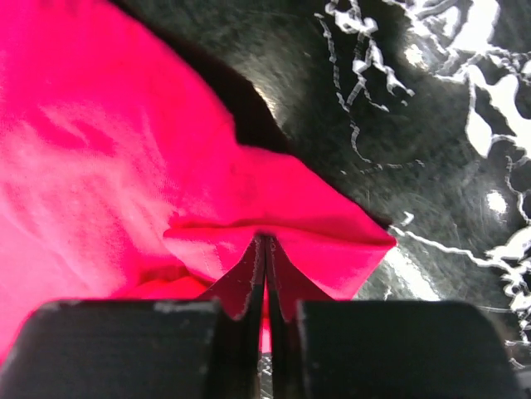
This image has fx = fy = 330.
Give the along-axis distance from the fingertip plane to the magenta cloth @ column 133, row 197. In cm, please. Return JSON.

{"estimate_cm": 1.3}

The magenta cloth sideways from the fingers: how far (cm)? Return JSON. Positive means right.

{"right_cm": -5.8}

